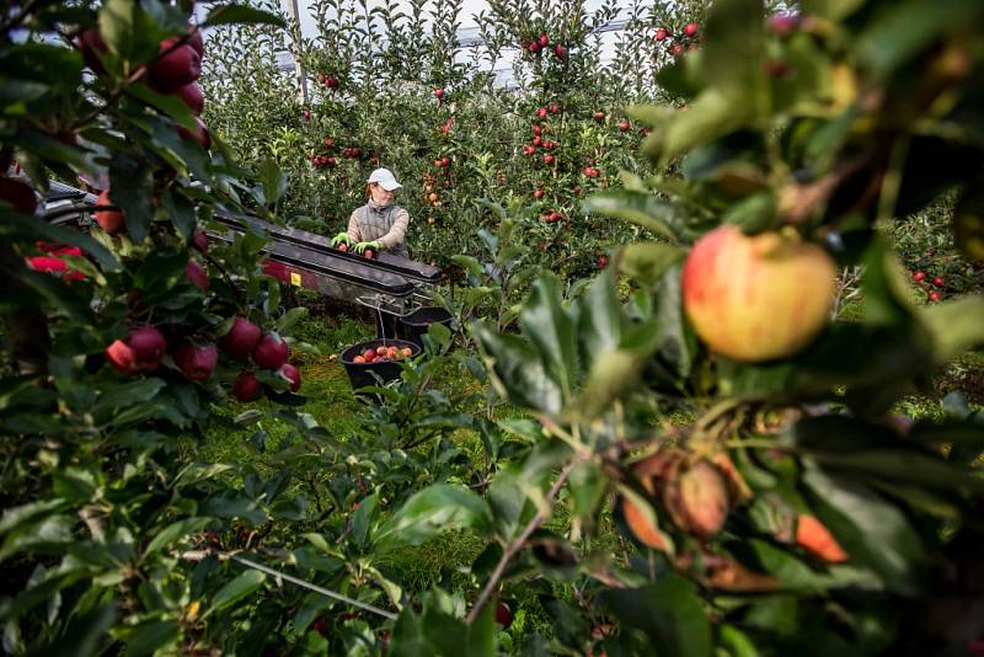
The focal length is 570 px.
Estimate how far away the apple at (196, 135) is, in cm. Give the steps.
Opposite edges: (178, 126), (211, 144)
Real size ≈ 5.6 cm
Size in pixels = √((211 - 178)² + (144 - 126)²) = 38 px
Depth = focal length · real size / size in pixels = 570 · 5.6 / 38 = 84.0 cm
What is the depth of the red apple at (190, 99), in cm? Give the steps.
Opposite edges: (179, 88), (202, 112)
Real size ≈ 4.9 cm
Size in pixels = √((202 - 179)² + (112 - 88)²) = 33 px
Depth = focal length · real size / size in pixels = 570 · 4.9 / 33 = 84.6 cm
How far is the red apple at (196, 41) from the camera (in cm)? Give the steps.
Opposite edges: (194, 26), (201, 57)
Real size ≈ 4.7 cm
Size in pixels = √((201 - 194)² + (57 - 26)²) = 32 px
Depth = focal length · real size / size in pixels = 570 · 4.7 / 32 = 83.7 cm
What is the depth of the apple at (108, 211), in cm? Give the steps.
Opposite edges: (98, 196), (121, 230)
Real size ≈ 6.6 cm
Size in pixels = √((121 - 98)² + (230 - 196)²) = 41 px
Depth = focal length · real size / size in pixels = 570 · 6.6 / 41 = 91.8 cm
